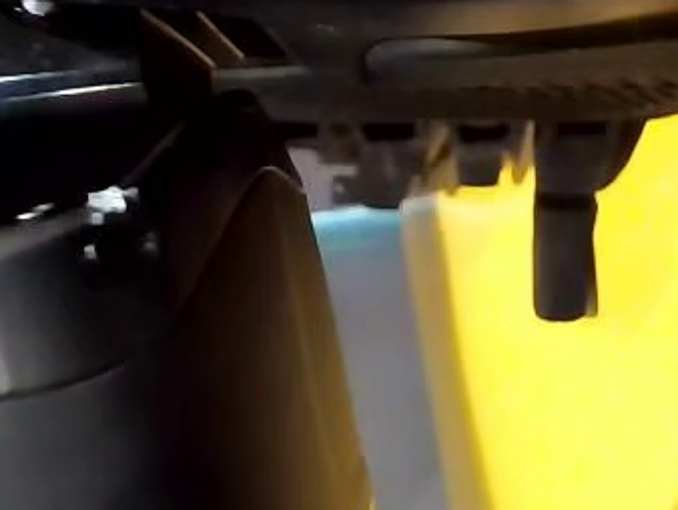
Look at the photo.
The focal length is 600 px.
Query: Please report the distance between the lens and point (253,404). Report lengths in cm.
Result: 6.5 centimetres
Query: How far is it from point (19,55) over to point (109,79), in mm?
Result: 11 millimetres
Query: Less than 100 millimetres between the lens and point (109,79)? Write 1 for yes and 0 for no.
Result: 1
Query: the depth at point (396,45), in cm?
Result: 7.2 centimetres
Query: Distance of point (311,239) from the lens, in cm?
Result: 8.1 centimetres
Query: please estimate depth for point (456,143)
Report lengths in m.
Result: 0.105 metres
